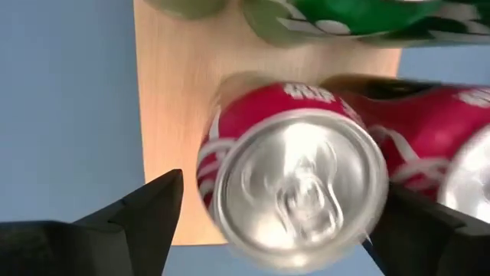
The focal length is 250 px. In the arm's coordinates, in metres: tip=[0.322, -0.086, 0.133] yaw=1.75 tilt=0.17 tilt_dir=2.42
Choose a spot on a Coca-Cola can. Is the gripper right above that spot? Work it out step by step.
Coca-Cola can: pixel (295, 184)
Where the gripper would land: (272, 181)
Gap right in the picture ≈ -0.001 m
Gap up in the picture ≈ 0.014 m
Picture right, in the arm's axes = (cos(yaw), sin(yaw)) = (cos(1.75), sin(1.75)) = (-0.178, 0.984)
Picture up, in the arm's axes = (-sin(yaw), cos(yaw)) = (-0.984, -0.178)
Move = gap right × picture right + gap up × picture up = -0.001 × (-0.178, 0.984) + 0.014 × (-0.984, -0.178) = (-0.014, -0.003) m
Target = tip + move = (0.322, -0.086) + (-0.014, -0.003) = (0.308, -0.089) m
Distance to move = √((-0.014)² + (-0.003)²) = 0.014 m
Lined up (within 0.02 m)? 0.014 < 0.02, so yes
